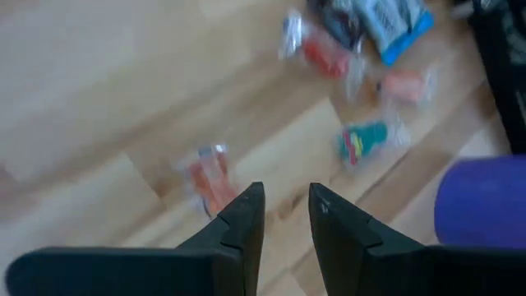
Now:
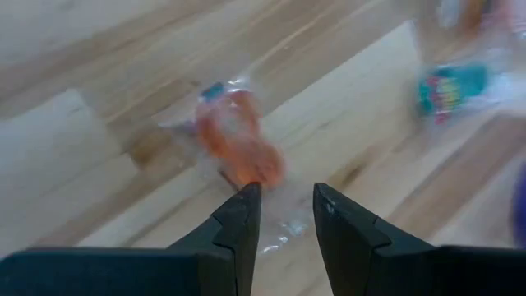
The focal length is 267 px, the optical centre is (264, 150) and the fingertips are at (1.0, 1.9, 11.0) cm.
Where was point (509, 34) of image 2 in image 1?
[399, 102]
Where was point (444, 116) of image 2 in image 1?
[356, 158]
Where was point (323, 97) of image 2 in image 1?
[271, 151]
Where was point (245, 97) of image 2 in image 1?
[221, 155]
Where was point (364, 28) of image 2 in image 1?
[297, 105]
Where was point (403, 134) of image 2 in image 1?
[331, 172]
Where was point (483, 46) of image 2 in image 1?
[382, 111]
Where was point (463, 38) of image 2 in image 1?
[367, 107]
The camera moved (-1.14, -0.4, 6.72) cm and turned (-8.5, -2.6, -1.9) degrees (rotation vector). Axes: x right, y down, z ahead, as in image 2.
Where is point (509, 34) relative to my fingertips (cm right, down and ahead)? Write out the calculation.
Same point in image 1: (399, 102)
Lens distortion: small
With the camera's turn undone = (399, 102) rotated by (8.5, 2.6, 1.9) degrees = (422, 63)
Shift in x = 422 - 509 = -87 px
Pixels from centre = 422 - 264 = 158 px
Depth = (focal length * move right - pixels from centre * move ahead) / shift = (267 * (-1.14) - 158 * 6.72) / (-87) = (-304.38 - 1061.76) / (-87) = -1366.14 / (-87) = 15.7 cm
Right of the camera: about 14.6 cm
Down from the camera: about -6.9 cm
From the fingertips = (right, down, depth) - fingertips = (14.6, -6.9, 15.7) - (1.0, 1.9, 11.0) = (13.6, -8.8, 4.7) cm
Between the fingers? no
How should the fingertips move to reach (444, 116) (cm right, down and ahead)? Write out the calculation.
Same point in image 1: (356, 158)
Lens distortion: small
With the camera's turn undone = (356, 158) rotated by (8.5, 2.6, 1.9) degrees = (371, 121)
Shift in x = 371 - 444 = -73 px
Pixels from centre = 371 - 264 = 107 px
Depth = (focal length * move right - pixels from centre * move ahead) / shift = (267 * (-1.14) - 107 * 6.72) / (-73) = (-304.38 - 719.04) / (-73) = -1023.42 / (-73) = 14.0 cm
Right of the camera = (x - centre x) * depth / focal length = (444 - 264) * 14.0 / 267 = 9.4 cm
Down from the camera = (y - centre y) * depth / focal length = (116 - 150) * 14.0 / 267 = -1.8 cm
From the fingertips = (right, down, depth) - fingertips = (9.4, -1.8, 14.0) - (1.0, 1.9, 11.0) = (8.4, -3.7, 3.0) cm
Between the fingers? no
